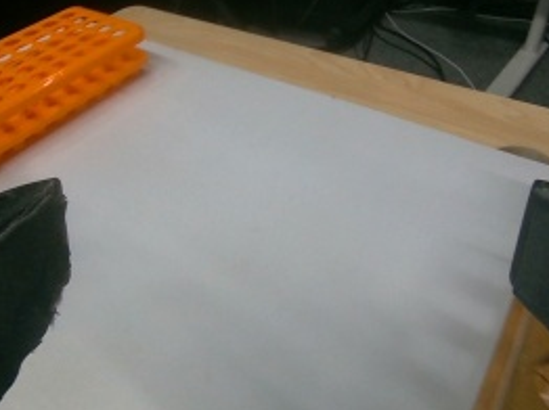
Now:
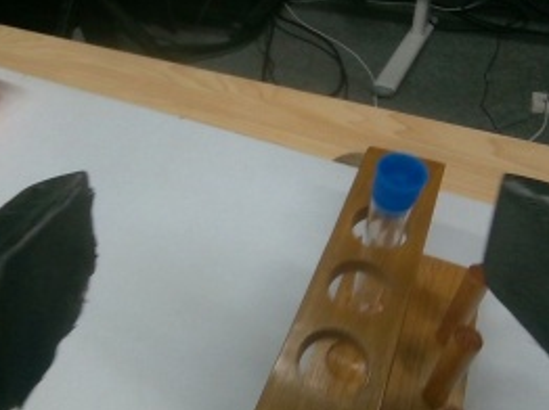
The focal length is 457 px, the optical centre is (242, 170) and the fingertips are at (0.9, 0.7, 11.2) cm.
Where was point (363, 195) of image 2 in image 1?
out of view
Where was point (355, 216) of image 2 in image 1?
out of view
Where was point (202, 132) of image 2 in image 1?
[356, 112]
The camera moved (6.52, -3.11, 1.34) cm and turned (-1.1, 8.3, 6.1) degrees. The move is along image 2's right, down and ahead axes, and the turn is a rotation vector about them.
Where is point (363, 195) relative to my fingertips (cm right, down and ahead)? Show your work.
Match in image 1: out of view, so can't triangulate
Depth by eye: about 19.4 cm
Right of the camera = (x - centre x) * depth / focal length = (363 - 242) * 19.4 / 457 = 5.1 cm
Down from the camera = (y - centre y) * depth / focal length = (195 - 170) * 19.4 / 457 = 1.1 cm
Offset = (right, down, depth) - fingertips = (5.1, 1.1, 19.4) - (0.9, 0.7, 11.2) = (4.2, 0.4, 8.2) cm
Between the fingers? no
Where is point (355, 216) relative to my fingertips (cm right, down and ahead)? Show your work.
Match in image 1: out of view, so can't triangulate
Depth by eye: about 18.8 cm
Right of the camera = (x - centre x) * depth / focal length = (355 - 242) * 18.8 / 457 = 4.6 cm
Down from the camera = (y - centre y) * depth / focal length = (216 - 170) * 18.8 / 457 = 1.9 cm
Offset = (right, down, depth) - fingertips = (4.6, 1.9, 18.8) - (0.9, 0.7, 11.2) = (3.7, 1.2, 7.6) cm
Between the fingers? no
